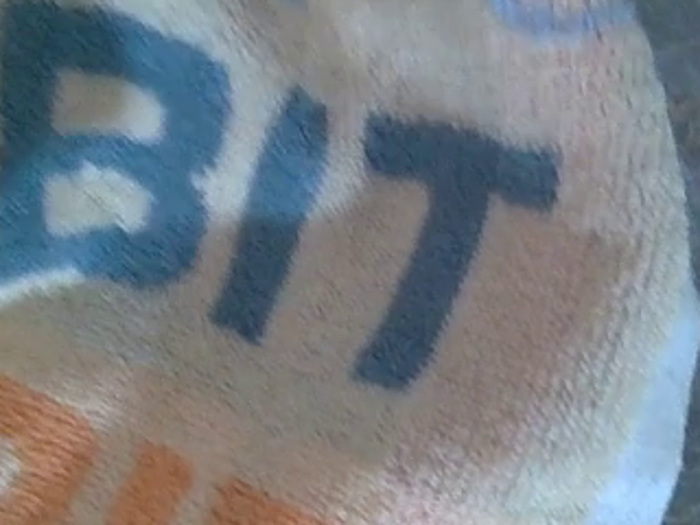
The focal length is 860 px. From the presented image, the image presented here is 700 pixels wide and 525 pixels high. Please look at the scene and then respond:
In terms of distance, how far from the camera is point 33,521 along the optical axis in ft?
0.418

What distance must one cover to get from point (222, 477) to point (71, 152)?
0.050m

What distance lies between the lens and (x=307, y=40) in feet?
0.379

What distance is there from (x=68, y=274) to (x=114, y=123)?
2.2cm

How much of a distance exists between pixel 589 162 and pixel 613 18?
0.70 inches

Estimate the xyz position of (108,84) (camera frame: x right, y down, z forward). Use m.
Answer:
(-0.033, -0.024, 0.121)

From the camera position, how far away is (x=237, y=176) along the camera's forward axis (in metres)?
0.119

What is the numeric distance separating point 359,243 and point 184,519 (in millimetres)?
47

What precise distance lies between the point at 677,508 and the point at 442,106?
0.067m

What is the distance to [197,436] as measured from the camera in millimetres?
121

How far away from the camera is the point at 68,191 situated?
0.124 meters

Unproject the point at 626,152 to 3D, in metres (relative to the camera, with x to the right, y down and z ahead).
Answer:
(0.035, -0.014, 0.106)

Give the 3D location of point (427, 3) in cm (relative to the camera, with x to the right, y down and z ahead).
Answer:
(1.0, -3.3, 11.1)

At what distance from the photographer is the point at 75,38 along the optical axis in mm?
122

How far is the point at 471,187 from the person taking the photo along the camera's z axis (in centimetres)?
11.1

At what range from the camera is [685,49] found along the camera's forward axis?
12.0 cm

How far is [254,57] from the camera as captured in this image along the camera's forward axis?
117 mm

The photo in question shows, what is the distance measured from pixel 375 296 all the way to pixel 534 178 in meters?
0.026

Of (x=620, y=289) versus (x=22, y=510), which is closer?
(x=620, y=289)
